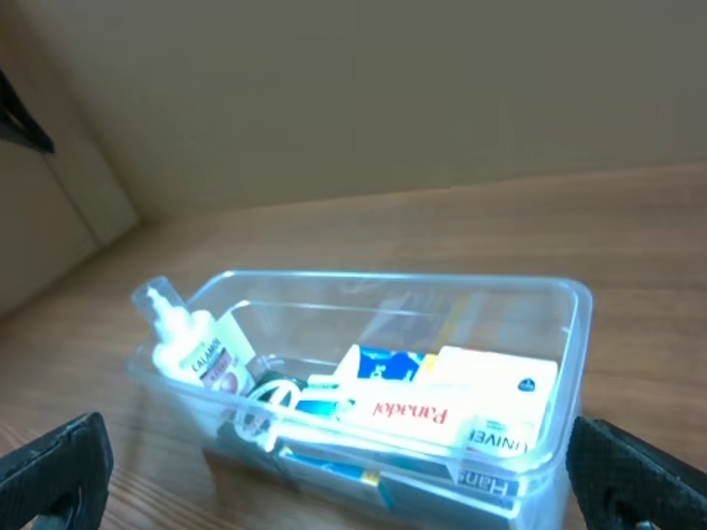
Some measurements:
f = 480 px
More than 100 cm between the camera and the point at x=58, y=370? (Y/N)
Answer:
N
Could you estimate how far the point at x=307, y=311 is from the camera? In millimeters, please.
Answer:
Maybe 423 mm.
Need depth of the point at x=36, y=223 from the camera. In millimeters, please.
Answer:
The depth is 919 mm.
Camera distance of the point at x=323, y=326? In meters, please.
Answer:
About 0.422 m.
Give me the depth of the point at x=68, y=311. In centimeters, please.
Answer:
Close to 76.3 cm.
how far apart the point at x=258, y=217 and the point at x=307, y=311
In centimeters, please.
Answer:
Estimated: 45.4 cm.
